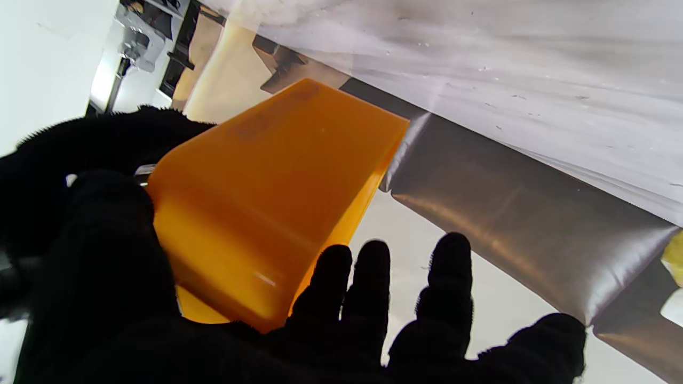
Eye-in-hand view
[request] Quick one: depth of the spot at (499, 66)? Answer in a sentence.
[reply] Its depth is about 21.7 centimeters.
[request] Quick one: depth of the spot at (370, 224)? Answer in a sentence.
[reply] Its depth is about 61.0 centimeters.
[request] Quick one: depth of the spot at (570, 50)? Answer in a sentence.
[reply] Its depth is about 15.2 centimeters.
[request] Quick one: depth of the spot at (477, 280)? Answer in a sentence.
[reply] Its depth is about 51.3 centimeters.
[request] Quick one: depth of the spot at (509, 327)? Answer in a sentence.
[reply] Its depth is about 48.6 centimeters.
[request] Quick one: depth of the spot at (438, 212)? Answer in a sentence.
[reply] Its depth is about 54.8 centimeters.
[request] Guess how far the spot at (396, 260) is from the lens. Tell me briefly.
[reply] Around 58.0 centimeters.
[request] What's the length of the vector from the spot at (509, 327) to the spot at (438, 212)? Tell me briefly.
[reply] About 22.3 centimeters apart.
